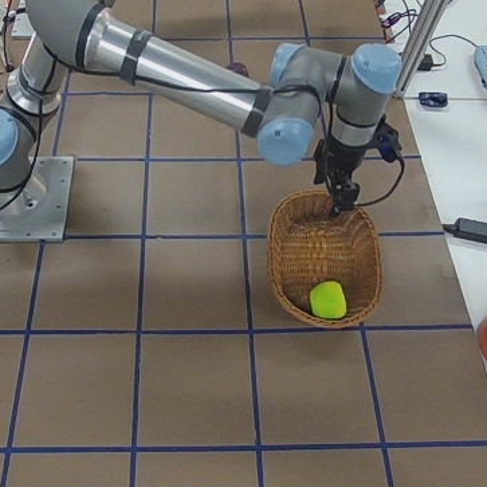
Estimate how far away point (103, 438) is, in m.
0.957
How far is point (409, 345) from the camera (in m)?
1.041
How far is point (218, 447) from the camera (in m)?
0.951
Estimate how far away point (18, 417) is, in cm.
97.8
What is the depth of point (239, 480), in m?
0.919
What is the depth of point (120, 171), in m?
1.285
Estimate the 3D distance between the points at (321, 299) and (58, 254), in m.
0.604
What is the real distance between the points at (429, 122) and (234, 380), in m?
1.004
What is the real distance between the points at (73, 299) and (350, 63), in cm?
72.8
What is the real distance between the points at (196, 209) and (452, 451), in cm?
74.2
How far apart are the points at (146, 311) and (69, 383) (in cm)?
21.9
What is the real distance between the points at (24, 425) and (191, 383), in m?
0.337
